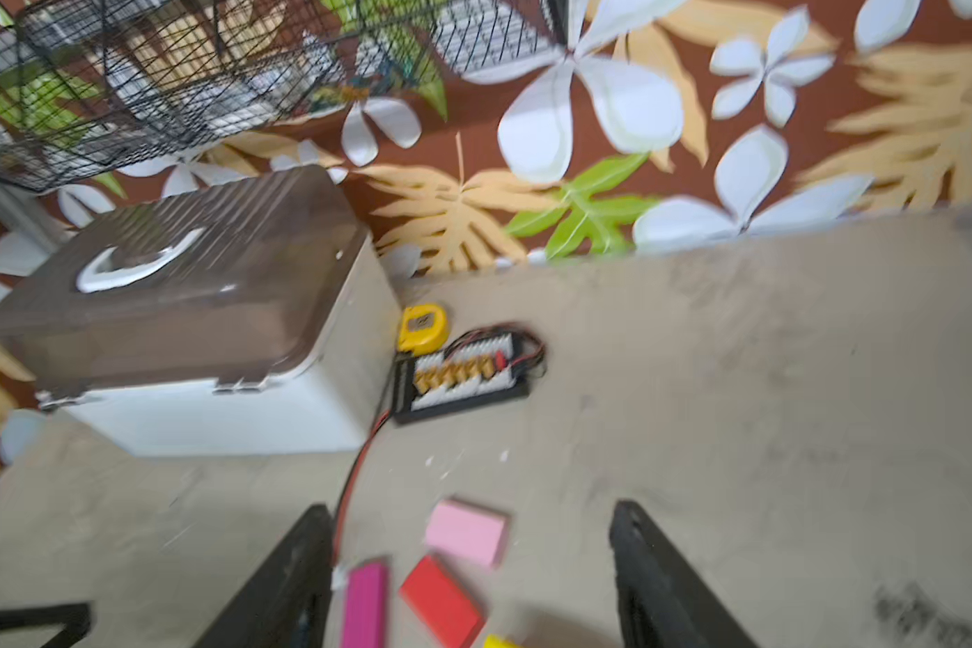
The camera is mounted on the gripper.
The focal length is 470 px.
<question>Depth reading at the pink block located at column 467, row 531, in centimeters?</question>
<answer>Approximately 36.1cm.</answer>
<question>how far away is the red block located at column 435, row 598 from the camera in this shot
(Unit: centimeters)</question>
<answer>Approximately 33.4cm.</answer>
<question>Give me the longest visible dimension of the pink block located at column 467, row 531. (Unit: centimeters)</question>
<answer>Approximately 6.2cm.</answer>
